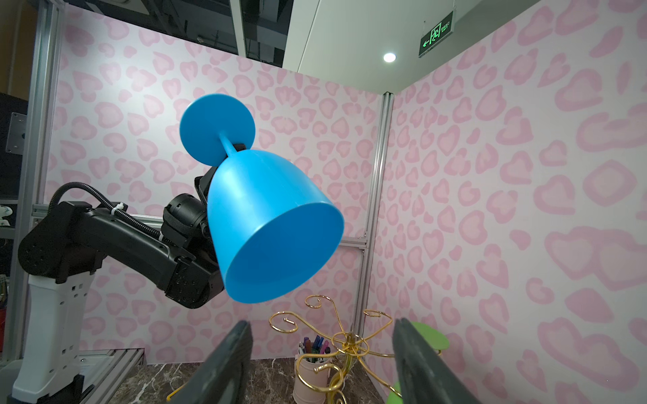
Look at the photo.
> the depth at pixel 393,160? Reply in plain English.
That's 83.8 cm.
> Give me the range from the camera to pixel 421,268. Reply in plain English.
Pixel 421,268 sits about 63.7 cm away.
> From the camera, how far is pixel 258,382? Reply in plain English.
Estimated at 65.6 cm.
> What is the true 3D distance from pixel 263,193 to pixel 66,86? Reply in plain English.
Somewhere around 90.4 cm.
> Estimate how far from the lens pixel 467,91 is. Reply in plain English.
I'd estimate 57.5 cm.
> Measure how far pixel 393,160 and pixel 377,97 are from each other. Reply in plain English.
Approximately 25.1 cm.
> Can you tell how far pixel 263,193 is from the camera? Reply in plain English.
I'd say 13.3 cm.
